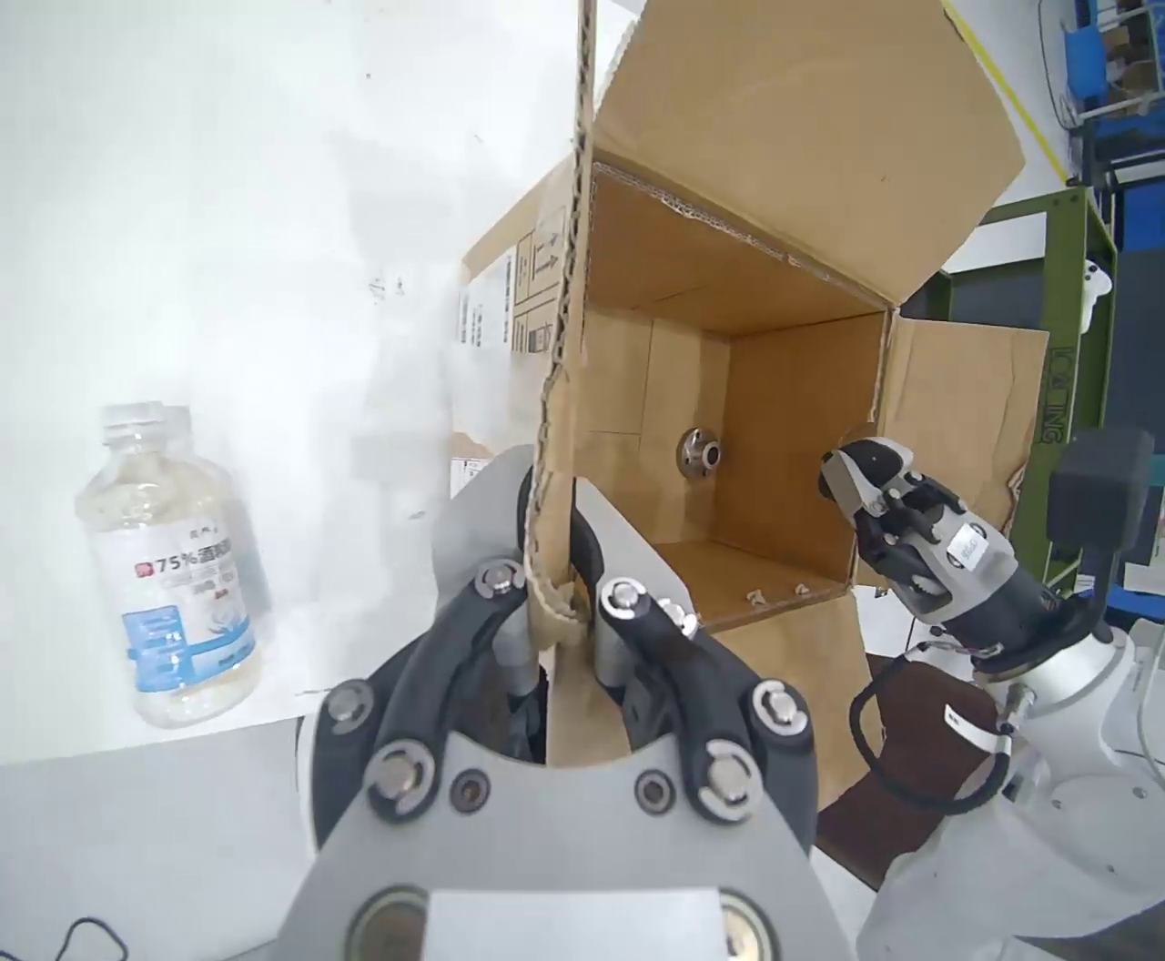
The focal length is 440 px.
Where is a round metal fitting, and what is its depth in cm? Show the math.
Location: (697, 455)
Opposite edges: (699, 429), (699, 477)
Size in the image = 477 − 429 = 48 px
True size ≈ 4.6 cm
Distance from the camera = focal length × true size ÷ size in the image = 440 × 4.6 ÷ 48 = 42.2 cm
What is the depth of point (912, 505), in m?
0.271
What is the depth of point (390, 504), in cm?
33.0
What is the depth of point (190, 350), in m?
0.258
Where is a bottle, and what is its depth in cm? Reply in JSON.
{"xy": [151, 511], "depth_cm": 21.5}
